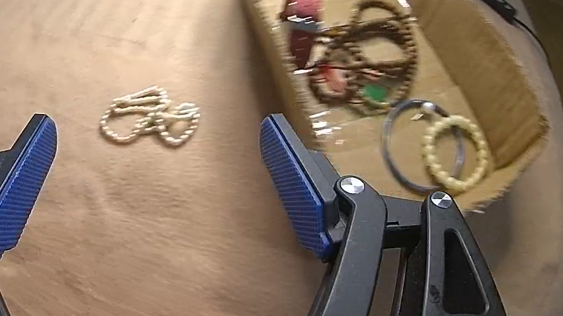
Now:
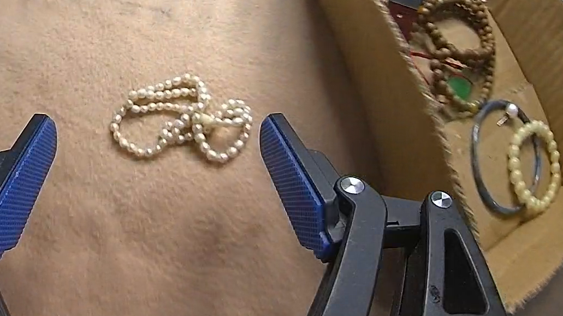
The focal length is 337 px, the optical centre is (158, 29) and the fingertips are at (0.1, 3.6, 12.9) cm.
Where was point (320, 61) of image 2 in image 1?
[253, 75]
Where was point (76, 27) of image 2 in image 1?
[75, 55]
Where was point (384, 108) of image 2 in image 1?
[290, 105]
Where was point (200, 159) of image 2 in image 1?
[162, 143]
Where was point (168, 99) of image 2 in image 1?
[140, 103]
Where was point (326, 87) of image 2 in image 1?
[257, 94]
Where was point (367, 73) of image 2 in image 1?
[280, 82]
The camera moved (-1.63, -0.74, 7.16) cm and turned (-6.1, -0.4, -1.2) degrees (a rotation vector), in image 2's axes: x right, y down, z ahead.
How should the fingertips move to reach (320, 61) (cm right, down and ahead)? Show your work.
Same point in image 1: (253, 75)
Lens distortion: too large to triangulate
Depth by eye ≈ 16.4 cm
Right of the camera ≈ 8.6 cm
Down from the camera ≈ 1.7 cm
Offset = (right, down, depth) - fingertips = (8.6, 1.7, 16.4) - (0.1, 3.6, 12.9) = (8.5, -1.9, 3.5) cm
Would the fingertips close on that exact spot? no
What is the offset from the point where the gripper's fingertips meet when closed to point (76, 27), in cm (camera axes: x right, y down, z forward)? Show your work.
Same point in image 1: (75, 55)
Lens distortion: too large to triangulate
Depth by eye ≈ 19.8 cm
Right of the camera = (x - centre x) * depth / focal length = (76 - 158) * 19.8 / 337 = -4.8 cm
Down from the camera = (y - centre y) * depth / focal length = (27 - 29) * 19.8 / 337 = -0.1 cm
Offset = (right, down, depth) - fingertips = (-4.8, -0.1, 19.8) - (0.1, 3.6, 12.9) = (-4.9, -3.7, 6.9) cm
Would the fingertips close on that exact spot? no
